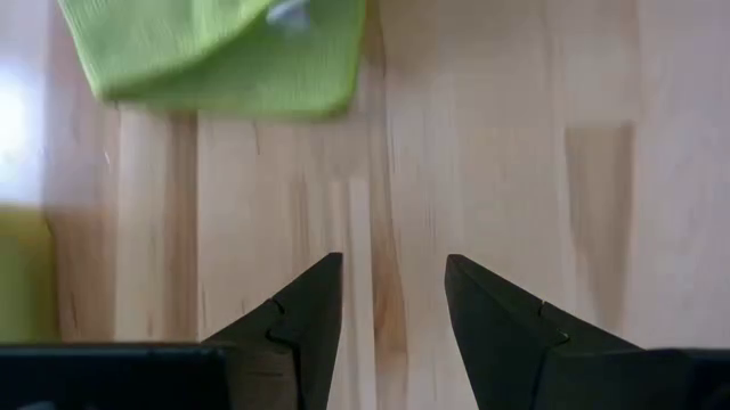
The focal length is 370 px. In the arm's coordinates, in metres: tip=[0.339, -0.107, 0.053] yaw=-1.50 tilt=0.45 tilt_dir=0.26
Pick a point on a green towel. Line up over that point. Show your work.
Green towel: at (178, 55)
Going straight down, the gripper lands at: (402, 262)
Gap right in the image ≈ -0.102 m
Gap up in the image ≈ 0.094 m
Image right, in the arm's axes = (cos(yaw), sin(yaw)) = (cos(-1.50), sin(-1.50)) = (0.071, -0.997)
Image up, in the arm's axes = (-sin(yaw), cos(yaw)) = (0.997, 0.071)
Move = gap right × image right + gap up × image up = -0.102 × (0.071, -0.997) + 0.094 × (0.997, 0.071) = (0.086, 0.108) m
New position = tip + move = (0.339, -0.107) + (0.086, 0.108) = (0.425, 0.001) m
Distance to move = √(0.086² + 0.108²) = 0.138 m
Lined up before moving (within 0.02 m)? 0.138 ≥ 0.02, so no
